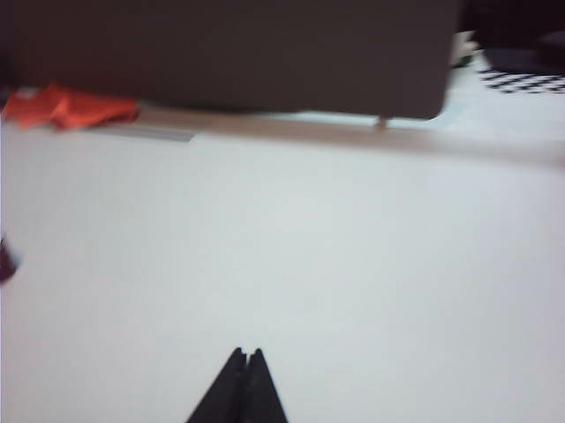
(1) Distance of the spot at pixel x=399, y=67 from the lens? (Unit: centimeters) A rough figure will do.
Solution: About 67 centimeters.
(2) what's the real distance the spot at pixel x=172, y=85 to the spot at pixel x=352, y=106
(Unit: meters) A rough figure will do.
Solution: It's about 0.35 meters.
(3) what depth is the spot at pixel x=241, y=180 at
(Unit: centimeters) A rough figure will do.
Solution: Maybe 57 centimeters.
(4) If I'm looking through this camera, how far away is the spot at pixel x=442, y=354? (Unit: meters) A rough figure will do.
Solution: 0.32 meters, roughly.
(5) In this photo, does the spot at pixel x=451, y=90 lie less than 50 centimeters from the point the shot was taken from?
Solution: No.
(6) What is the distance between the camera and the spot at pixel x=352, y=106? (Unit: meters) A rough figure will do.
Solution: I'd estimate 0.72 meters.
